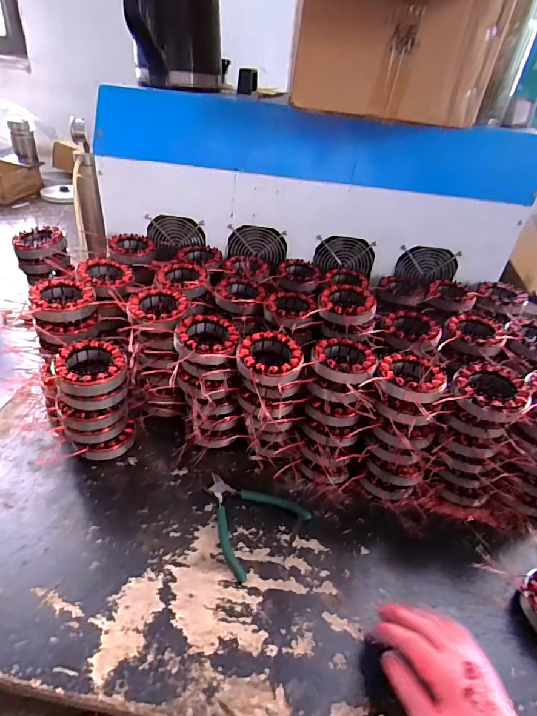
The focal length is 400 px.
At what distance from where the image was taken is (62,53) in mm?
1788

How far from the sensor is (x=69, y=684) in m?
0.370

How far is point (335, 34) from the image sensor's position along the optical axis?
1.676ft

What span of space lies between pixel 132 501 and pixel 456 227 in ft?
2.440

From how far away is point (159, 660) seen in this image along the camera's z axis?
1.286 ft

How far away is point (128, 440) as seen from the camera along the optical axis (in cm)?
59.2

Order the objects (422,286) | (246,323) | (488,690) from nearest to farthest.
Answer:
1. (488,690)
2. (246,323)
3. (422,286)

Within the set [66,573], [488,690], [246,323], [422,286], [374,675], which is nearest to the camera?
[488,690]

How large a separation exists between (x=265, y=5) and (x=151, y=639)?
1.532 metres

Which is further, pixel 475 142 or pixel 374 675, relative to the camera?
pixel 475 142

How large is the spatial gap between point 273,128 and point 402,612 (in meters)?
0.711

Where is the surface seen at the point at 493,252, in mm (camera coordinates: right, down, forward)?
(429, -200, 771)

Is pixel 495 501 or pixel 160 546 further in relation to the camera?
pixel 495 501

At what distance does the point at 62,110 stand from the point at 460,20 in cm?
201.4

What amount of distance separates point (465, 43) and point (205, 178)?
42.4 centimetres

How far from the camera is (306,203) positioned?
0.725 metres

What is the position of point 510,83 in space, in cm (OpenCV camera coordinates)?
(37.4, -42.5, 62.7)

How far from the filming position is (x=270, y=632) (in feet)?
1.395

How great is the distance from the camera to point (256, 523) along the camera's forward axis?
533 mm

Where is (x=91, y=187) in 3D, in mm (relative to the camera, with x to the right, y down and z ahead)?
(-341, -329, 781)

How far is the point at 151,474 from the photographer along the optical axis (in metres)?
0.574

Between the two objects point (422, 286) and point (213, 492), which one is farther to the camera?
point (422, 286)

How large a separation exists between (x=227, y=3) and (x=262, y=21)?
0.120 metres
